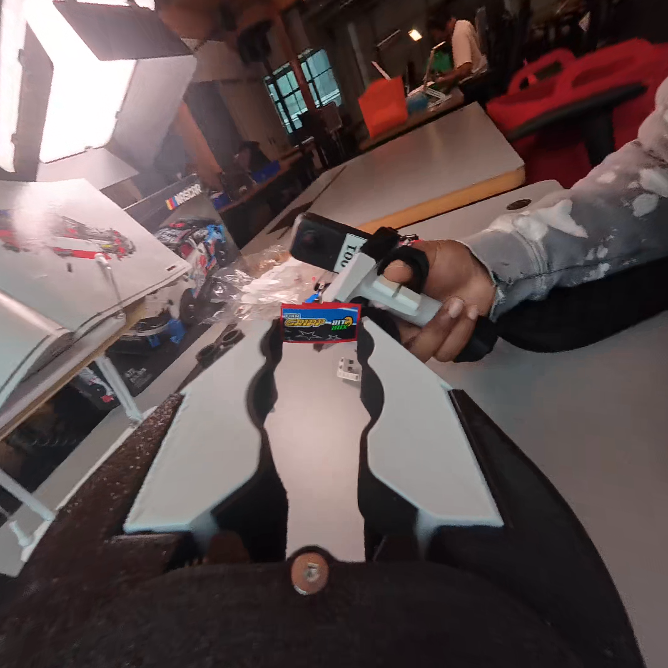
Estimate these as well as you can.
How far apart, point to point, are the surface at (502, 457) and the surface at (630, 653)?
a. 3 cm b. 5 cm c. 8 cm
a
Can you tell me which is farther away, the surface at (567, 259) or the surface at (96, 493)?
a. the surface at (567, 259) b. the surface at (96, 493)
a
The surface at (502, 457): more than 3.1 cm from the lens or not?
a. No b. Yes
b
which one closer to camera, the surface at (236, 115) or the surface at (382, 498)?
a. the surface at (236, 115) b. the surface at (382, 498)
b
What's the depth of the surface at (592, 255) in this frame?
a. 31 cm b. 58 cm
a
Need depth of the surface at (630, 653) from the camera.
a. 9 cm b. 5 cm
b
